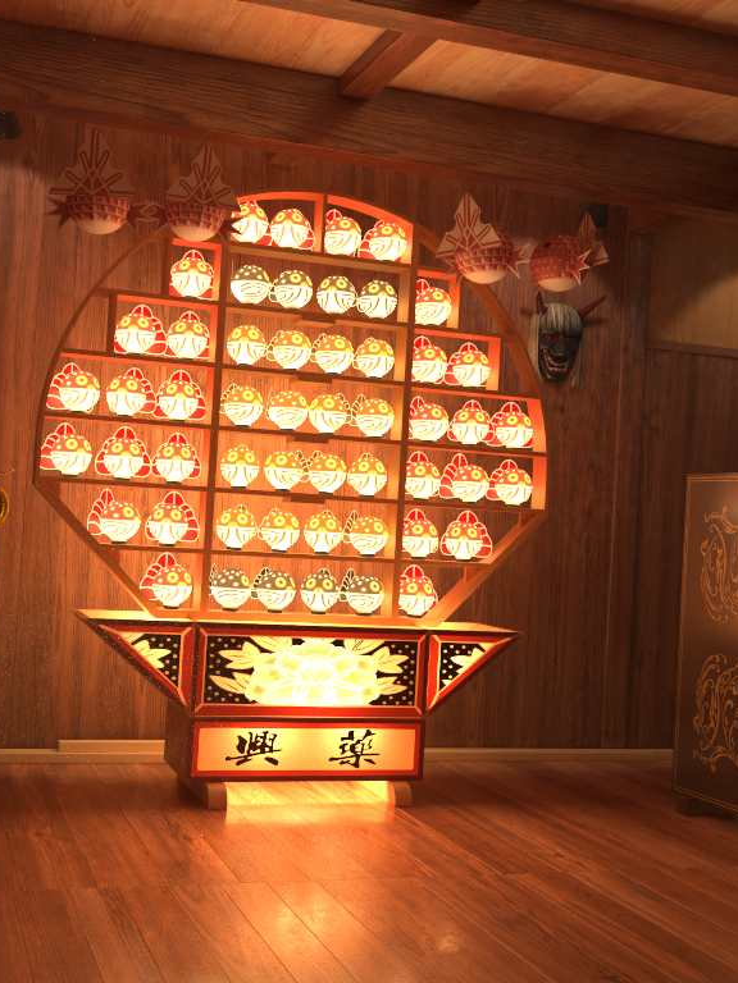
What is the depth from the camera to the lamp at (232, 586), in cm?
407.5
